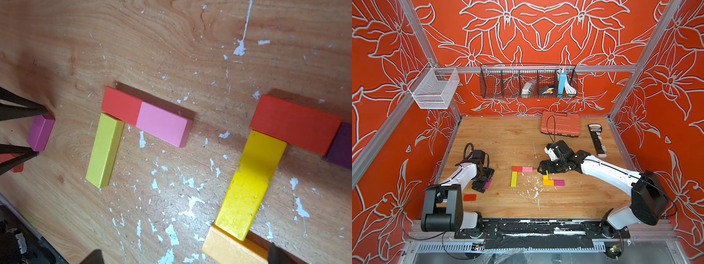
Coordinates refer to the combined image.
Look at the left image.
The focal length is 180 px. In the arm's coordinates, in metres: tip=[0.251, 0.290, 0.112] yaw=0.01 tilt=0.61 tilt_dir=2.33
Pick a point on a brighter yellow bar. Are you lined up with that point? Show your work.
Brighter yellow bar: at (250, 187)
Going straight down, the gripper lands at: (226, 210)
Offset right in the picture: about 0.020 m
Offset up in the picture: about 0.022 m
Picture right, in the arm's axes = (cos(yaw), sin(yaw)) = (cos(0.01), sin(0.01)) = (1.000, 0.010)
Picture up, in the arm's axes = (-sin(yaw), cos(yaw)) = (-0.010, 1.000)
Move = offset right * picture right + offset up * picture up = 0.020 * (1.000, 0.010) + 0.022 * (-0.010, 1.000) = (0.020, 0.022) m
Target = tip + move = (0.251, 0.290) + (0.020, 0.022) = (0.271, 0.312) m
Length of the move = sqrt(0.020^2 + 0.022^2) = 0.030 m
Lined up (within 0.02 m)? 0.030 >= 0.02, so no
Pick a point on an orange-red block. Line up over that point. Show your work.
Orange-red block: at (295, 125)
Going straight down, the gripper lands at: (226, 210)
Offset right in the picture: about 0.054 m
Offset up in the picture: about 0.071 m
Picture right, in the arm's axes = (cos(yaw), sin(yaw)) = (cos(0.01), sin(0.01)) = (1.000, 0.010)
Picture up, in the arm's axes = (-sin(yaw), cos(yaw)) = (-0.010, 1.000)
Move = offset right * picture right + offset up * picture up = 0.054 * (1.000, 0.010) + 0.071 * (-0.010, 1.000) = (0.053, 0.072) m
Target = tip + move = (0.251, 0.290) + (0.053, 0.072) = (0.304, 0.362) m
Length of the move = sqrt(0.053^2 + 0.072^2) = 0.089 m
Lined up to begin with (within 0.02 m)? 0.089 >= 0.02, so no
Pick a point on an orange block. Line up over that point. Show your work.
Orange block: at (234, 260)
Going straight down, the gripper lands at: (226, 210)
Offset right in the picture: about 0.008 m
Offset up in the picture: about -0.042 m
Picture right, in the arm's axes = (cos(yaw), sin(yaw)) = (cos(0.01), sin(0.01)) = (1.000, 0.010)
Picture up, in the arm's axes = (-sin(yaw), cos(yaw)) = (-0.010, 1.000)
Move = offset right * picture right + offset up * picture up = 0.008 * (1.000, 0.010) + (-0.042) * (-0.010, 1.000) = (0.008, -0.042) m
Target = tip + move = (0.251, 0.290) + (0.008, -0.042) = (0.259, 0.248) m
Length of the move = sqrt(0.008^2 + (-0.042)^2) = 0.043 m
Lined up to begin with (within 0.02 m)? 0.043 >= 0.02, so no
